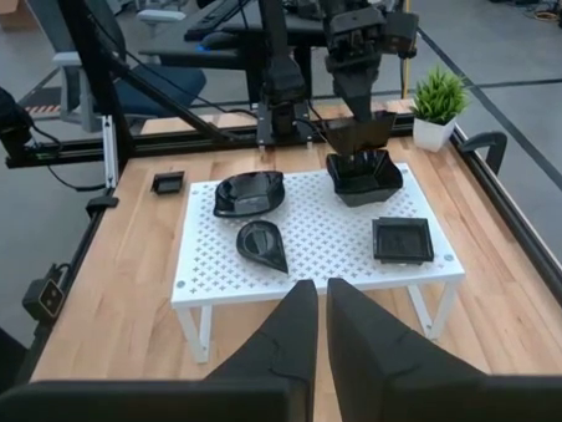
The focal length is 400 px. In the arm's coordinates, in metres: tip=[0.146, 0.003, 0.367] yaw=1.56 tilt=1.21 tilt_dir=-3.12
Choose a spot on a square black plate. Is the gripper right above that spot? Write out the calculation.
Square black plate: pixel (402, 234)
Where the gripper would land: below the picture
Error right in the picture ~ 0.105 m
Error up in the picture ~ 0.268 m
Picture right, in the arm's axes = (cos(yaw), sin(yaw)) = (cos(1.56), sin(1.56)) = (0.011, 1.000)
Picture up, in the arm's axes = (-sin(yaw), cos(yaw)) = (-1.000, 0.011)
Move = error right * picture right + error up * picture up = 0.105 * (0.011, 1.000) + 0.268 * (-1.000, 0.011) = (-0.267, 0.108) m
Target = tip + move = (0.146, 0.003) + (-0.267, 0.108) = (-0.121, 0.111) m
Distance to move = sqrt((-0.267)**2 + 0.108**2) = 0.288 m
Lined up (within 0.02 m)? 0.288 >= 0.02, so no
